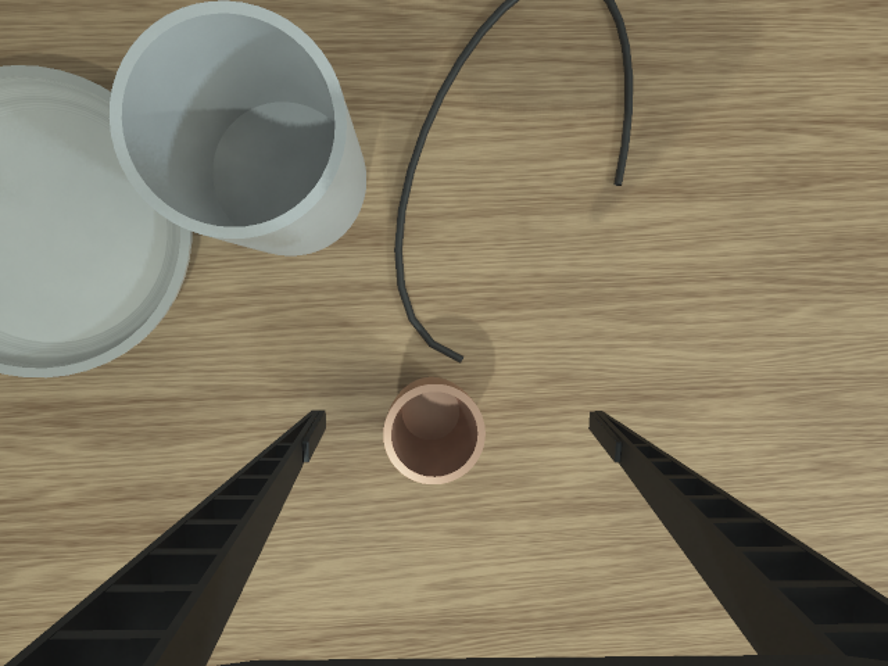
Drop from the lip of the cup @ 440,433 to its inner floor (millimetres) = 50
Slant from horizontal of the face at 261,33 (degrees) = 90
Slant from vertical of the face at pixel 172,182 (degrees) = 0
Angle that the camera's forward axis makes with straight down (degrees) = 5
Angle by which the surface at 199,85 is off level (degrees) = 90
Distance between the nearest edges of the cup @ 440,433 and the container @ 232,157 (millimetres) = 84
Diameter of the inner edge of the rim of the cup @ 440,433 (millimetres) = 41
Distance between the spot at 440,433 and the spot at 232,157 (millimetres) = 188
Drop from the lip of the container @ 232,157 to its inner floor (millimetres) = 90
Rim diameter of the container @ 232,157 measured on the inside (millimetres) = 77
